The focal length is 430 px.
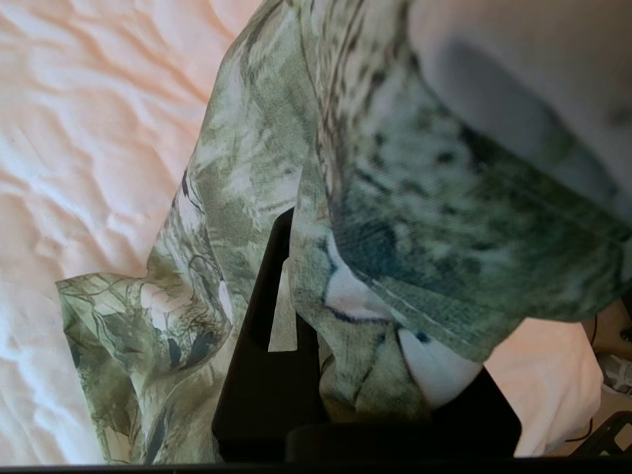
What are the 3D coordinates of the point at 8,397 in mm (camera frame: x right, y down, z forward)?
(-255, 133, 335)

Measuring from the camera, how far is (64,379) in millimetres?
350

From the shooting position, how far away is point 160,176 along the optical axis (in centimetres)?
41.1

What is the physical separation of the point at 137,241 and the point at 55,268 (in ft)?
0.241

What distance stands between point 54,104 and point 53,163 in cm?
5.9

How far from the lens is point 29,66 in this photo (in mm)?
390

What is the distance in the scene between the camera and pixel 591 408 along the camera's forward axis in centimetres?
54.7

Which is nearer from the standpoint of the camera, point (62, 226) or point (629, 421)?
point (62, 226)

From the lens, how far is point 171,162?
416 mm

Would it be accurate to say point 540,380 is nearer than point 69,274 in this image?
No

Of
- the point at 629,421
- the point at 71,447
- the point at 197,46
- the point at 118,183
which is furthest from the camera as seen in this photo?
the point at 629,421

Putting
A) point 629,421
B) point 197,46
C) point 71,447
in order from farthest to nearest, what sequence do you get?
point 629,421 → point 197,46 → point 71,447

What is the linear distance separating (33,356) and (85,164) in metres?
0.178

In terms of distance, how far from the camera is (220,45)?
455 mm

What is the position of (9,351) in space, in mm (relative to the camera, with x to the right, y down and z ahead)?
(-259, 97, 342)

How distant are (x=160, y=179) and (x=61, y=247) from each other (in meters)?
0.110

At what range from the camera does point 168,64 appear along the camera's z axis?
0.434 meters

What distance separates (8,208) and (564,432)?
2.118 ft

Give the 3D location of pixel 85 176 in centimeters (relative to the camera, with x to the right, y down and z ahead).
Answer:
(-21.8, -5.8, 39.0)

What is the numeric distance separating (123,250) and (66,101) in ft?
0.510

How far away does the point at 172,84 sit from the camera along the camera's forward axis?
1.415 feet

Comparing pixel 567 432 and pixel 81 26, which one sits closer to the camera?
pixel 81 26

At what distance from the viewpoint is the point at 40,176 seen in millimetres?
377
